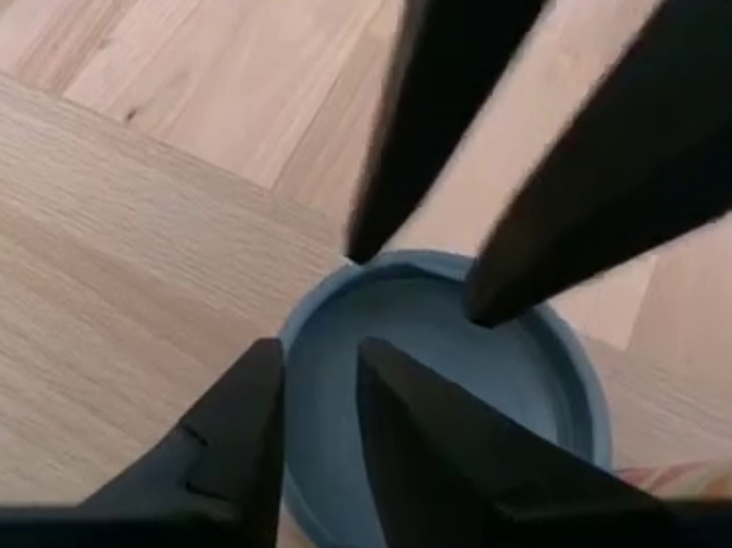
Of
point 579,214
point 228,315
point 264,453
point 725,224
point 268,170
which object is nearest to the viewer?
point 264,453

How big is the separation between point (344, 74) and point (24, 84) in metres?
0.127

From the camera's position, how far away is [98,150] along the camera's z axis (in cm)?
19.2

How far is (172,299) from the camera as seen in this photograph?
18.0cm

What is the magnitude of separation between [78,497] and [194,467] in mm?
118

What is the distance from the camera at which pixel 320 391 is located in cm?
13.1

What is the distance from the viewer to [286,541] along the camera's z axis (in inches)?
6.33

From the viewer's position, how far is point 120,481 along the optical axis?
0.195 feet

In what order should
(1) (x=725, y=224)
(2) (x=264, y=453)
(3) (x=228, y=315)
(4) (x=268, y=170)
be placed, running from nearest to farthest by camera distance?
(2) (x=264, y=453)
(3) (x=228, y=315)
(4) (x=268, y=170)
(1) (x=725, y=224)

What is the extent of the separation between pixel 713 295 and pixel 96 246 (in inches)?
8.68

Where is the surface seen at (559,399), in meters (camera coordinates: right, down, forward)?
(0.038, 0.025, 0.139)

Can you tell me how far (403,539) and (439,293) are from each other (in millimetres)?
61

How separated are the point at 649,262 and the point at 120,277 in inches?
7.63

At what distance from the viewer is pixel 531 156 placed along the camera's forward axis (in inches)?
10.60

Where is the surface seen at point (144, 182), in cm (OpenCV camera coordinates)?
(-6.8, -2.8, 19.1)

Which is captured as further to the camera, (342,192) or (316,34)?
(316,34)

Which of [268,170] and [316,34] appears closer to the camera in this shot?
[268,170]

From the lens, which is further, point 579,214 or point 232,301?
point 232,301

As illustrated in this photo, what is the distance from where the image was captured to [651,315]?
0.830 ft

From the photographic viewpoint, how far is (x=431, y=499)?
0.257ft

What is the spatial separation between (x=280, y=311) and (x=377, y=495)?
9.3 cm

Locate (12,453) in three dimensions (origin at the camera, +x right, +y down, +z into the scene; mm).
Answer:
(-92, 47, 158)

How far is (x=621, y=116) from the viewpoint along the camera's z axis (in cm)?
8.9
